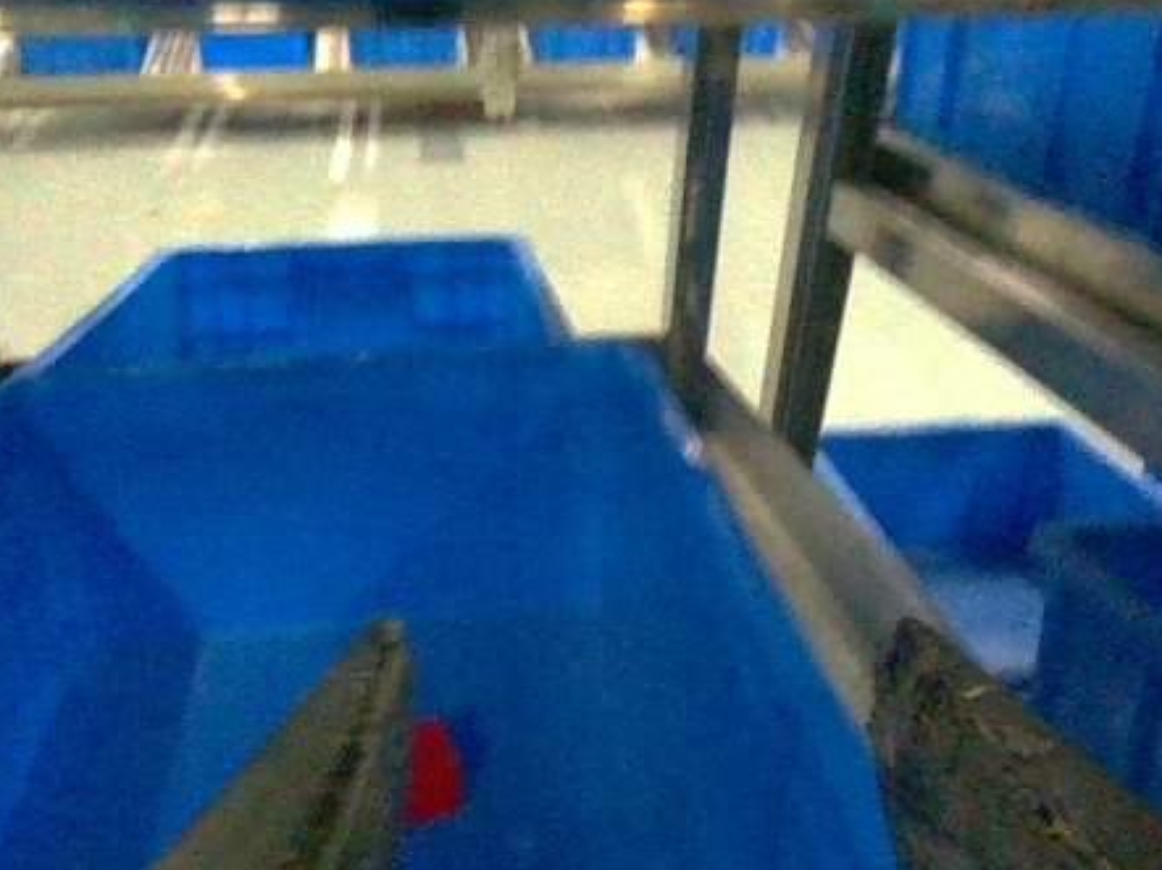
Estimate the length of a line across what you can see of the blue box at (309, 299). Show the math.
Actual size: about 33.5 cm
Edge pixels: (90, 312), (547, 287)
Apparent size = sqrt((547 - 90)^2 + (312 - 287)^2) = 458 px
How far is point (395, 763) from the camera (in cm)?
8.4
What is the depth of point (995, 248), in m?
0.725
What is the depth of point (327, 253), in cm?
96.3
